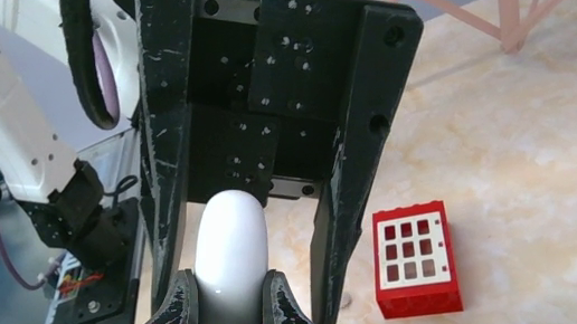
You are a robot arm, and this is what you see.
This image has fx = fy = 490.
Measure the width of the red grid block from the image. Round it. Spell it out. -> six centimetres
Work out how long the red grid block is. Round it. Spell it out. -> ten centimetres
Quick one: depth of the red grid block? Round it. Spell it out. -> thirty-nine centimetres
